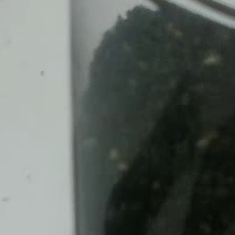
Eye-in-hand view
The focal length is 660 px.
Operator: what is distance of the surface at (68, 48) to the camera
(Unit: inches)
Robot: Depth: 20.5 inches.
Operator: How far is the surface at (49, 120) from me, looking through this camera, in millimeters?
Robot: Roughly 504 millimeters.
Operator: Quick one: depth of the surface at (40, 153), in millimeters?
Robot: Maybe 496 millimeters.
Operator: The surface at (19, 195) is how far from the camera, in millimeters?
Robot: 493 millimeters, roughly.
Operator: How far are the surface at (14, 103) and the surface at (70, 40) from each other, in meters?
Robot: About 0.070 meters, straight-line.
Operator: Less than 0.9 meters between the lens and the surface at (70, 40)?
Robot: yep
